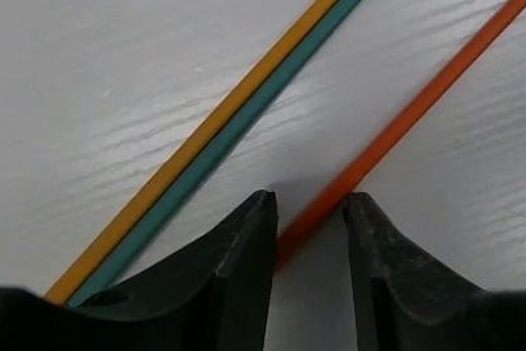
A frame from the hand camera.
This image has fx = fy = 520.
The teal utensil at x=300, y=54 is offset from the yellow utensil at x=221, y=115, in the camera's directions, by 2.2 centimeters to the right, 1.7 centimeters up and 0.3 centimeters back.
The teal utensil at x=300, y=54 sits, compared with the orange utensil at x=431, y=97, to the left in the photo.
